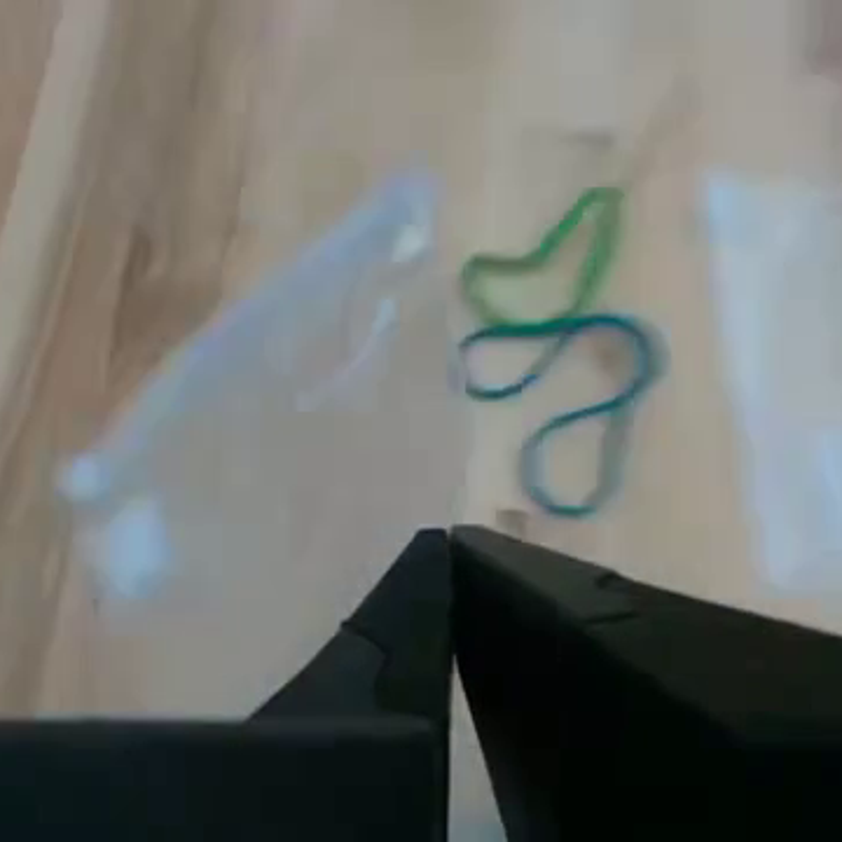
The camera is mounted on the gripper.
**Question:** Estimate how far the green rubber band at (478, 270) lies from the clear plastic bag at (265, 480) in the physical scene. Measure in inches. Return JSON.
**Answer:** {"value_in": 4.3}

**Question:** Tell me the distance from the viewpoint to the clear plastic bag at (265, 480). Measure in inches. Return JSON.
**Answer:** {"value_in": 9.8}

